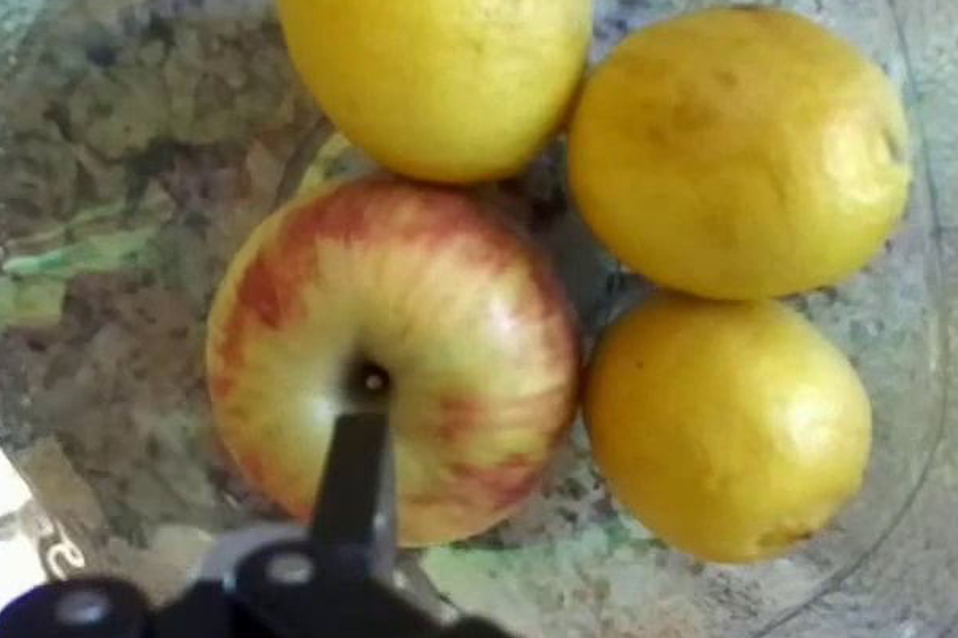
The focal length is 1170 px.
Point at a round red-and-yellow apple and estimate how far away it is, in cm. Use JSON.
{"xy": [388, 310], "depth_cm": 23.1}
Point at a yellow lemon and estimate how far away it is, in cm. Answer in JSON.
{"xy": [726, 408], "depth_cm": 22.5}
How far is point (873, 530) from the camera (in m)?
0.261
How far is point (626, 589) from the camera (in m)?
0.316
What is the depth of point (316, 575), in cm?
11.5
